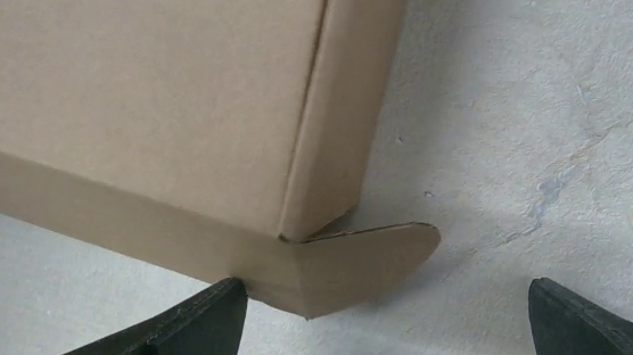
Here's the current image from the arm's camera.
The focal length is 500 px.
Prompt: Identify whether the plain brown cardboard paper box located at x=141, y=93 is left or right of the gripper in the image.
Response: Left.

Prompt: Tell me the distance from the viewpoint to the plain brown cardboard paper box. Report lengths in cm.
Response: About 11.1 cm.

